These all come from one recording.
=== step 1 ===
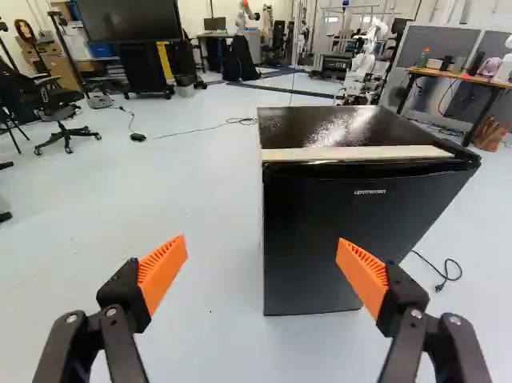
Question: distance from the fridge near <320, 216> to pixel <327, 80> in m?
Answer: 6.41

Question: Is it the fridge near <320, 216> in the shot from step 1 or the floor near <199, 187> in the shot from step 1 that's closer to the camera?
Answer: fridge

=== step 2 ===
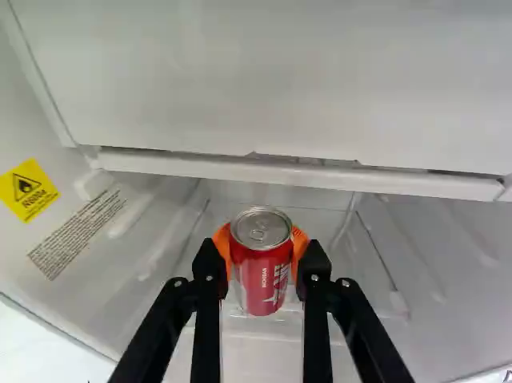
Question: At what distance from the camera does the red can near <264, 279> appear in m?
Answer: 0.17

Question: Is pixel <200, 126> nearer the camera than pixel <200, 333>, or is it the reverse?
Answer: pixel <200, 333>

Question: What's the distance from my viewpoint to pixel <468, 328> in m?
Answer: 0.21

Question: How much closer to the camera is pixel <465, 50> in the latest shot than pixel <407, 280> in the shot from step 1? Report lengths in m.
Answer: 0.03

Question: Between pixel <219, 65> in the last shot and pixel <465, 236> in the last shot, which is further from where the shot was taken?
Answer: pixel <465, 236> in the last shot

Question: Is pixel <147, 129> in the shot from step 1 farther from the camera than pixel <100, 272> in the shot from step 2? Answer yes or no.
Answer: yes

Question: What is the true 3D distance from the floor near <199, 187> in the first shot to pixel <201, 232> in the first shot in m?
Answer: 0.50

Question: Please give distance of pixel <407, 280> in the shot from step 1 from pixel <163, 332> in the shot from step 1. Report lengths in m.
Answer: 1.02

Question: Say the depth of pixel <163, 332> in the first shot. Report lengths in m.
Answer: 0.82

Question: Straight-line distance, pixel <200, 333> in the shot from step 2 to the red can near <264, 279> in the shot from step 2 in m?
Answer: 0.09

